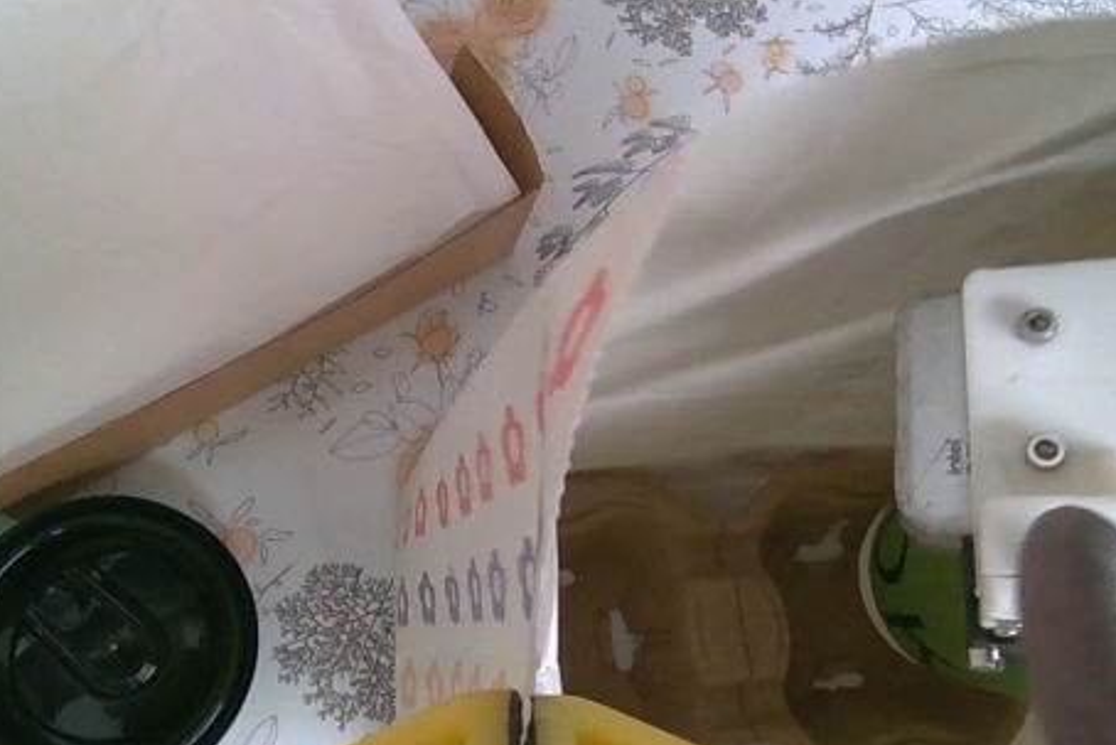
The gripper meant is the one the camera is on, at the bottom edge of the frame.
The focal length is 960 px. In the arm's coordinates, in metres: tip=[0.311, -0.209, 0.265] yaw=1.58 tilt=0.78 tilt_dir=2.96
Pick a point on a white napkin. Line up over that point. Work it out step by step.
White napkin: at (104, 97)
Spot straight below the gripper: (384, 709)
Offset right in the picture ≈ -0.102 m
Offset up in the picture ≈ 0.198 m
Picture right, in the arm's axes = (cos(yaw), sin(yaw)) = (cos(1.58), sin(1.58)) = (-0.009, 1.000)
Picture up, in the arm's axes = (-sin(yaw), cos(yaw)) = (-1.000, -0.009)
Move = offset right * picture right + offset up * picture up = -0.102 * (-0.009, 1.000) + 0.198 * (-1.000, -0.009) = (-0.197, -0.104) m
Target = tip + move = (0.311, -0.209) + (-0.197, -0.104) = (0.114, -0.313) m
Length of the move = sqrt((-0.197)^2 + (-0.104)^2) = 0.223 m
Lined up before moving (within 0.02 m)? 0.223 >= 0.02, so no
